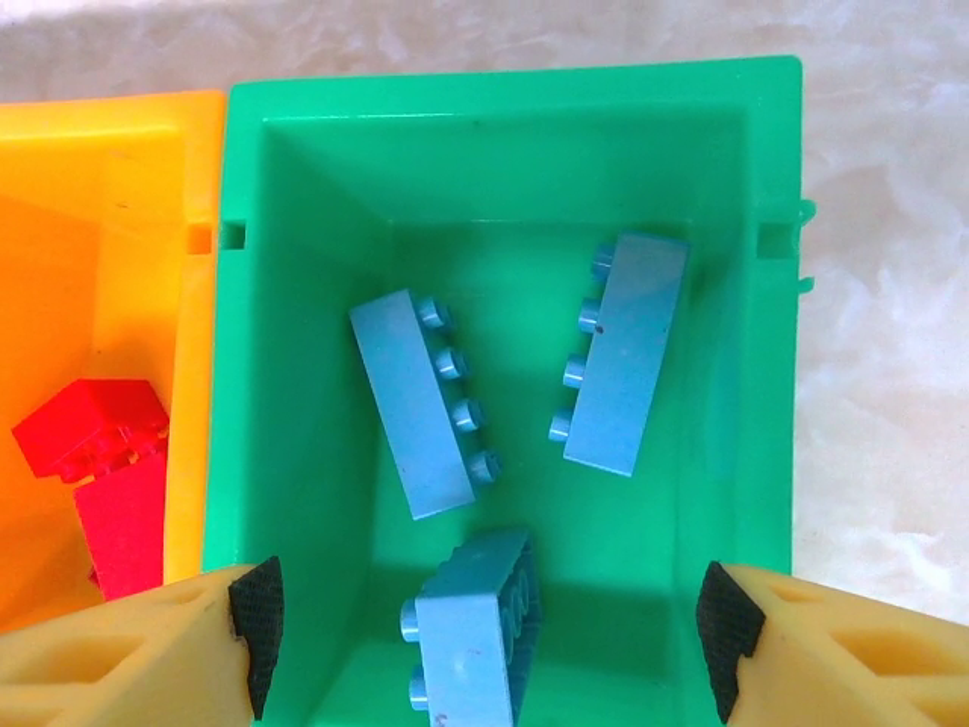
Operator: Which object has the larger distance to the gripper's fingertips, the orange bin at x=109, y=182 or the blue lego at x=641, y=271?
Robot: The orange bin.
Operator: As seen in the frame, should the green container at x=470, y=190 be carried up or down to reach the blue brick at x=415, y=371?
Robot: Down.
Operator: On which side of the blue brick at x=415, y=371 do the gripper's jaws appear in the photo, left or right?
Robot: Right.
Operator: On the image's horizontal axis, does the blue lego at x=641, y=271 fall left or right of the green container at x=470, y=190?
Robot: Right.
